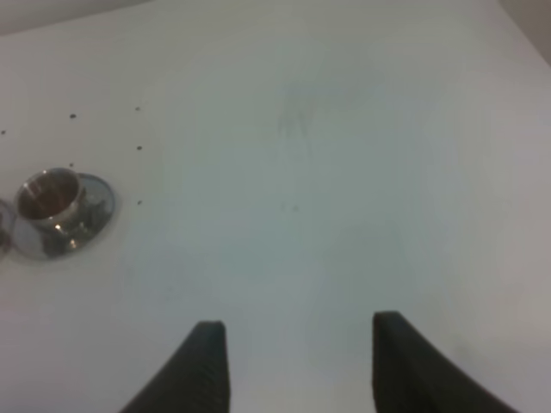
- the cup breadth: 4.7 centimetres
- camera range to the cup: 33.9 centimetres
